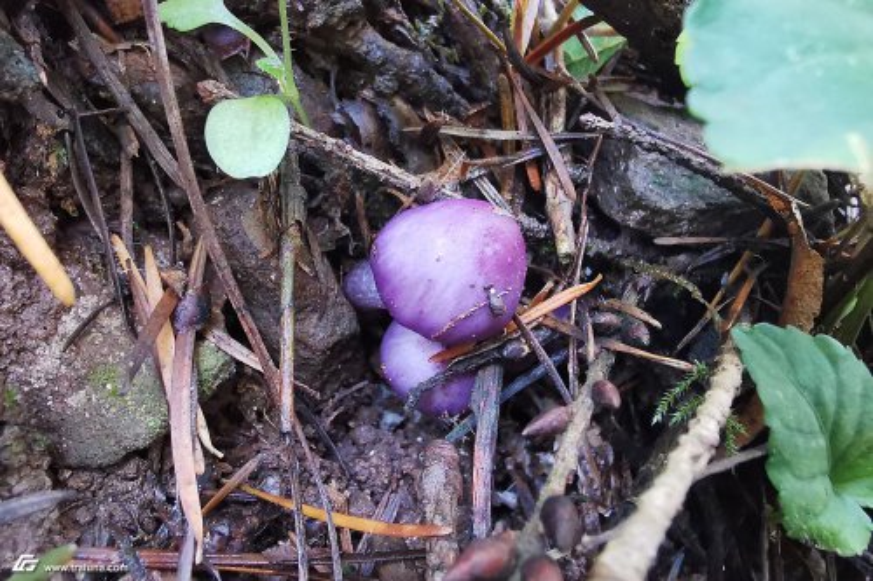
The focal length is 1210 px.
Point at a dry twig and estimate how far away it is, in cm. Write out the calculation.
Position in the image: (671, 482)
Edges: (613, 580), (739, 360)
Size in the image = sqrt((739 - 613)**2 + (580 - 360)**2) = 254 px
Physical size ~ 3.2 cm
Depth = focal length * physical size / size in the image = 1210 * 3.2 / 254 = 15.2 cm
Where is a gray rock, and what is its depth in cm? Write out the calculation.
Position in the image: (309, 295)
Edges: (220, 192), (350, 382)
Size in the image = sqrt((350 - 220)**2 + (382 - 192)**2) = 230 px
Physical size ~ 4.0 cm
Depth = focal length * physical size / size in the image = 1210 * 4.0 / 230 = 21.0 cm
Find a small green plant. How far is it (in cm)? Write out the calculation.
Position in the image: (690, 403)
Edges: (667, 389), (739, 437)
Size in the image = sqrt((739 - 667)**2 + (437 - 389)**2) = 87 px
Physical size ~ 1.4 cm
Depth = focal length * physical size / size in the image = 1210 * 1.4 / 87 = 19.5 cm
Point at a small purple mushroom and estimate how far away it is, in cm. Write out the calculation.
Position in the image: (451, 269)
Edges: (371, 264), (524, 274)
Size in the image = sqrt((524 - 371)**2 + (274 - 264)**2) = 153 px
Physical size ~ 2.5 cm
Depth = focal length * physical size / size in the image = 1210 * 2.5 / 153 = 19.8 cm
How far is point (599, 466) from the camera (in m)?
0.197
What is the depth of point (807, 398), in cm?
17.9
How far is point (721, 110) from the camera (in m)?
0.147
